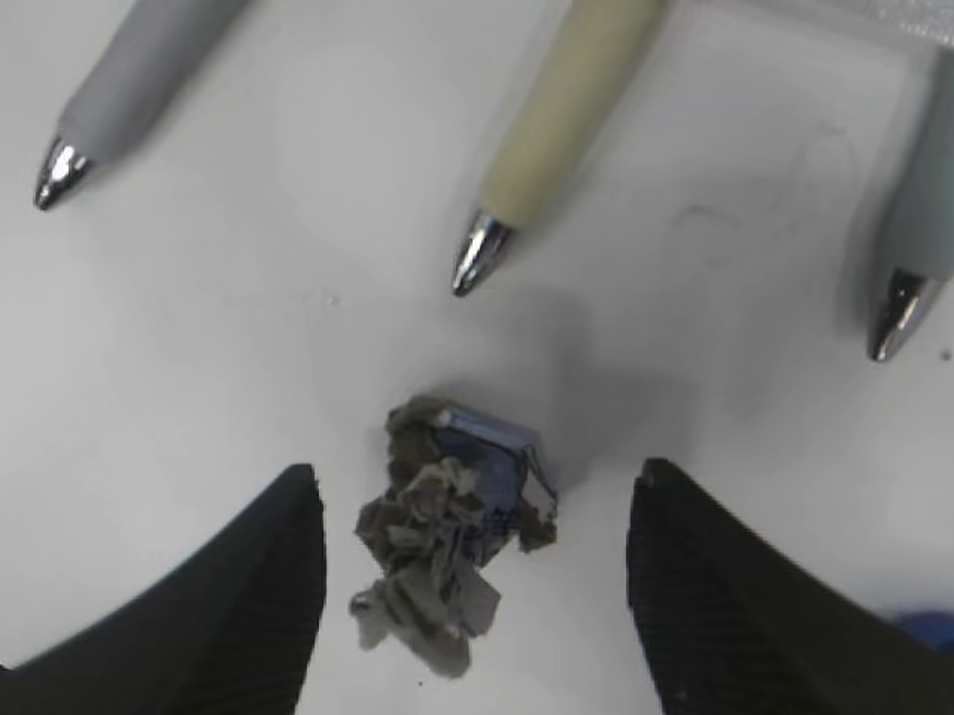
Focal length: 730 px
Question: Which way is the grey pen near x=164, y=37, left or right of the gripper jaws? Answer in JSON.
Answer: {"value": "left"}

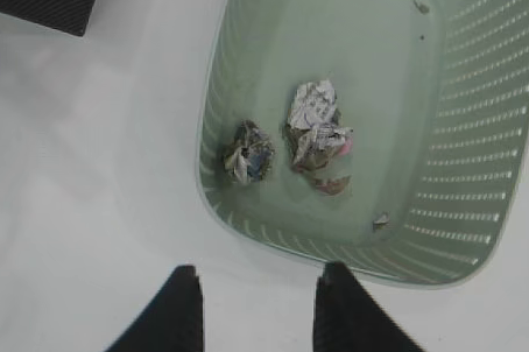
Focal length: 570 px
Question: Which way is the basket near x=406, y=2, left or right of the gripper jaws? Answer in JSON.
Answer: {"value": "right"}

